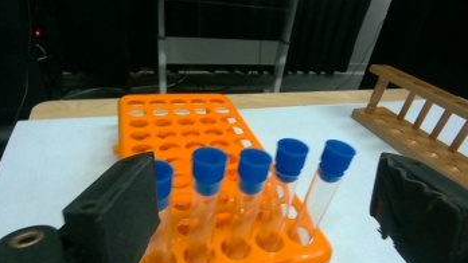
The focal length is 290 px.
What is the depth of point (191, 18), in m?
1.81
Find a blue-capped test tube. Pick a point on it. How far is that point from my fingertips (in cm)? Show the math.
Where the fingertips would meet: at (262, 179), depth ≈ 11.4 cm
Blue-capped test tube: at (338, 154), depth ≈ 14.9 cm
Ahead = object depth − fingertip depth = 14.9 − 11.4 = 3.5 cm
Right of the fingertips ≈ 4.1 cm
Down from the fingertips ≈ -1.0 cm
Distance = √(ahead² + right² + down²) = √(3.5² + 4.1² + (-1.0)²) = 5.5 cm
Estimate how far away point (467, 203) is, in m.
0.06
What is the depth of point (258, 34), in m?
2.06
